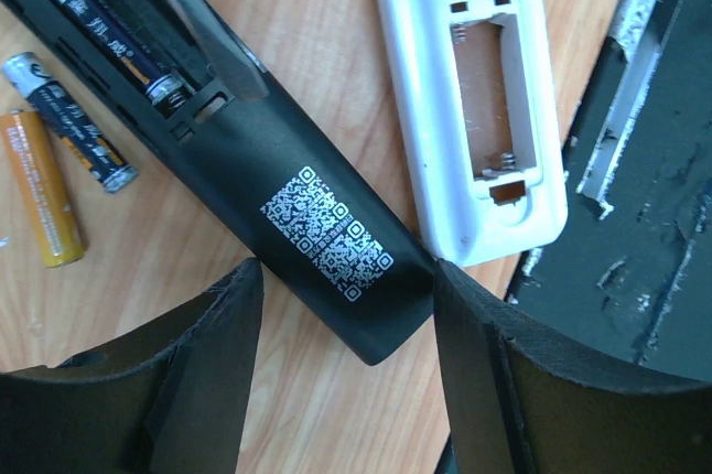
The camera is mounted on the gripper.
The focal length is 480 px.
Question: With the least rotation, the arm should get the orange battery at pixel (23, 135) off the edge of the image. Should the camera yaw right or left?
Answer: right

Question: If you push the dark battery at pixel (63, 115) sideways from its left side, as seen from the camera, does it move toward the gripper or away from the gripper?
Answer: toward the gripper

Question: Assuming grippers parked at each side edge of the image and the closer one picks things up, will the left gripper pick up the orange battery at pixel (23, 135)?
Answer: yes

